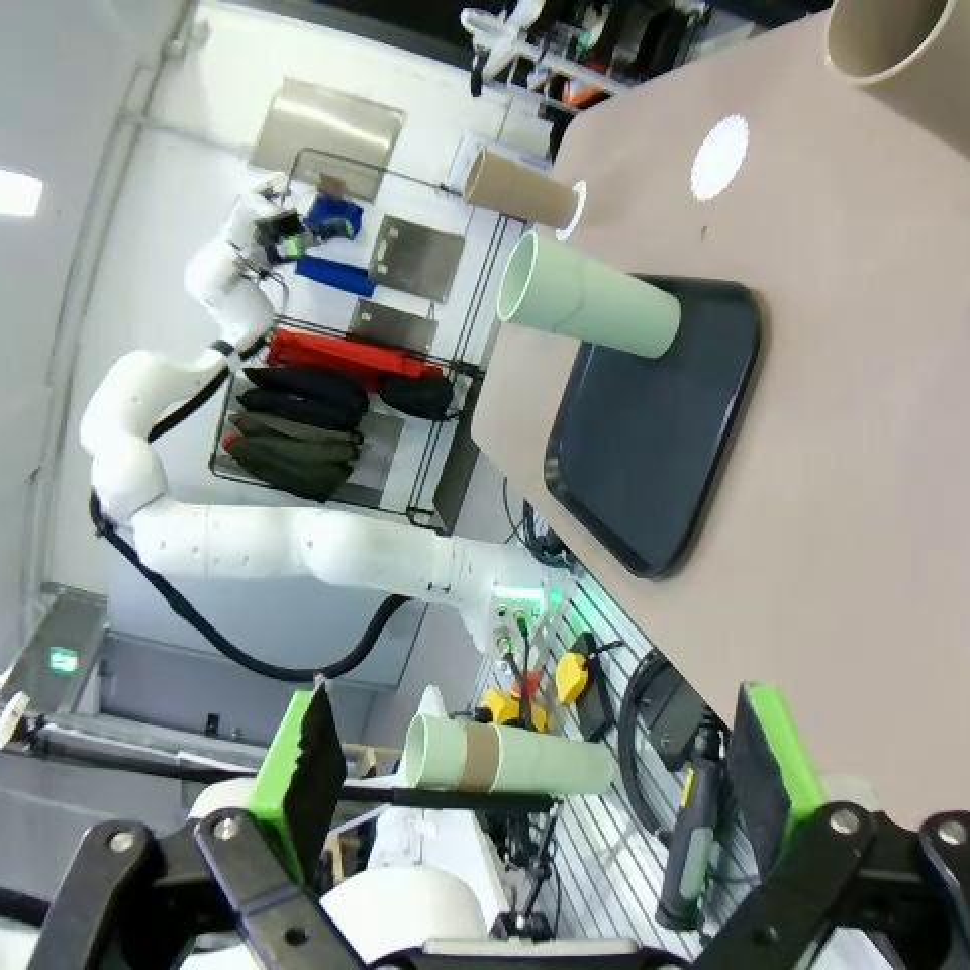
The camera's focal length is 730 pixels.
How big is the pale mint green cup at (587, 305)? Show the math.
Physical size ≈ 17.1 cm
Edge pixels: (506, 270), (671, 343)
Apparent size = √((671 − 506)² + (343 − 270)²) = 180 px
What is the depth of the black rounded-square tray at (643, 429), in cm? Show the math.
Physical size ≈ 26.5 cm
Edge pixels: (602, 542), (696, 280)
Apparent size = √((696 − 602)² + (542 − 280)²) = 278 px
Depth = focal length × physical size ÷ apparent size = 730 × 26.5 ÷ 278 = 69.6 cm
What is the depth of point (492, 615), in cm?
112.2
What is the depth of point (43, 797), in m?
2.781
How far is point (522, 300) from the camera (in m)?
0.609
